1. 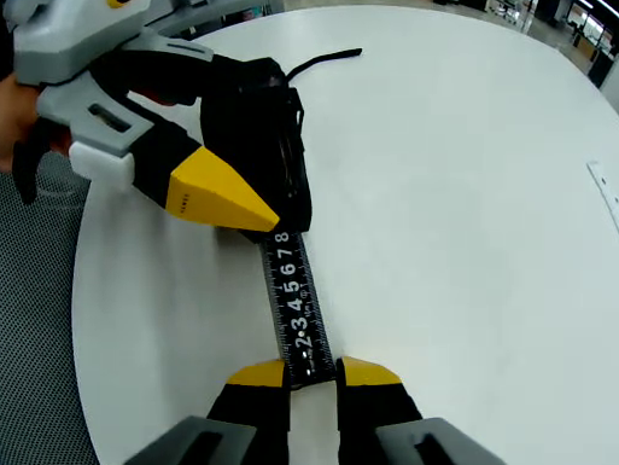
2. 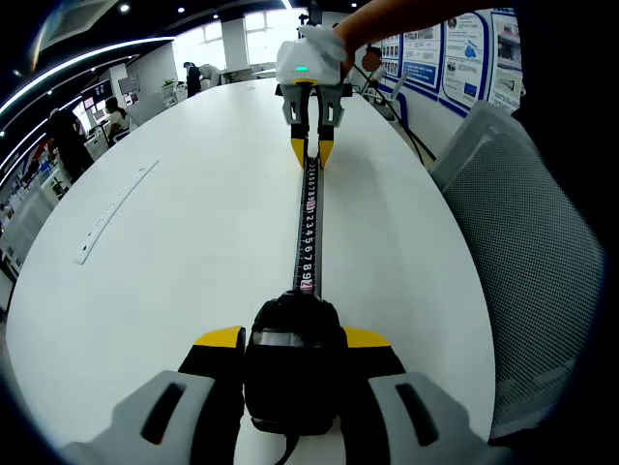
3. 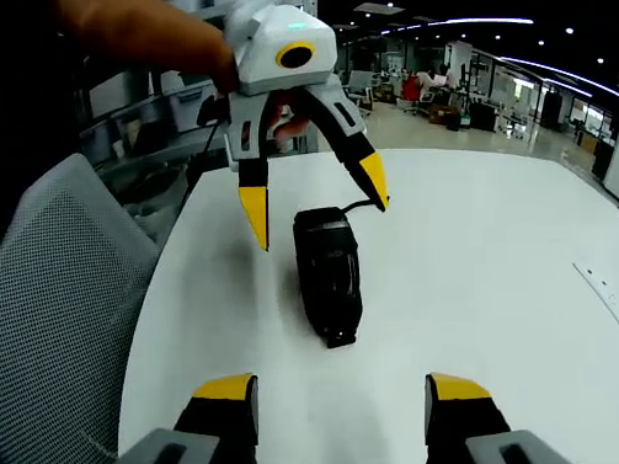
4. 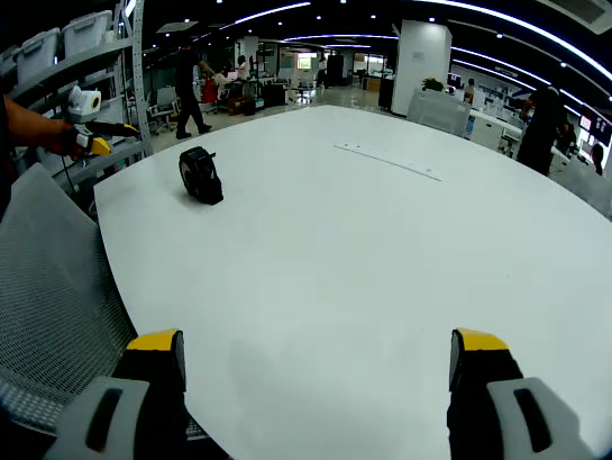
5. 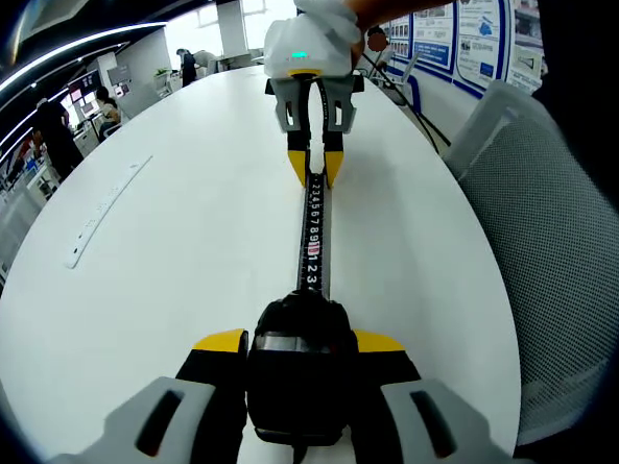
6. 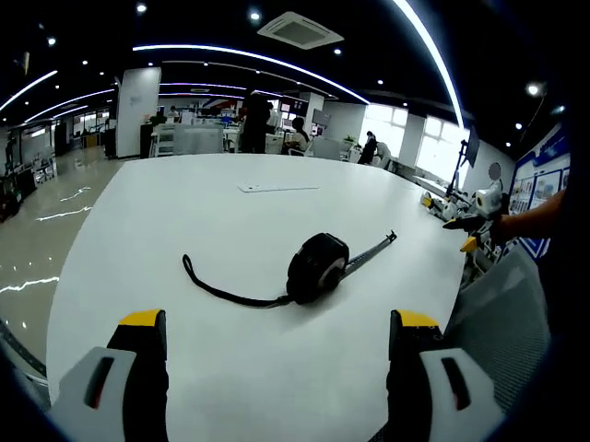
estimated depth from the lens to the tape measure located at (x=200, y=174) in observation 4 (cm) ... 35.7
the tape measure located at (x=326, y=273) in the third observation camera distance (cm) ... 18.1
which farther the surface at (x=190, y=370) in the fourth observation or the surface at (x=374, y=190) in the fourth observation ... surface at (x=374, y=190) in the fourth observation
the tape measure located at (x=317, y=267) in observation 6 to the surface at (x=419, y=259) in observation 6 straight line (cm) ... 34.5
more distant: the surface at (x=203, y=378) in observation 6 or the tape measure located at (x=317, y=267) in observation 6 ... tape measure located at (x=317, y=267) in observation 6
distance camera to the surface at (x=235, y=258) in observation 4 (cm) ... 28.5
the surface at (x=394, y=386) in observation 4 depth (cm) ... 16.2
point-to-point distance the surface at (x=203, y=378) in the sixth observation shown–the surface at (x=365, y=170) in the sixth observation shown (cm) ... 162.9
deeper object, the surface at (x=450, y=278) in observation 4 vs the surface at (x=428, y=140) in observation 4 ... surface at (x=428, y=140) in observation 4
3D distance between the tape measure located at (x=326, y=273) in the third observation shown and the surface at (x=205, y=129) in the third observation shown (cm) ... 115.6
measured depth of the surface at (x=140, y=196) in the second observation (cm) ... 28.5
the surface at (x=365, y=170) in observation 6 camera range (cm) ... 145.6
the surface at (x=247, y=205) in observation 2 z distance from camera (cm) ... 25.0
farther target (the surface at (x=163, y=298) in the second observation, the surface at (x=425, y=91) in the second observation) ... surface at (x=425, y=91) in the second observation
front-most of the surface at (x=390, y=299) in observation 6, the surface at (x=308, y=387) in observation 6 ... surface at (x=308, y=387) in observation 6
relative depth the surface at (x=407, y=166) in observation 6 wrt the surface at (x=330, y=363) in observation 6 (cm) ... 470.1
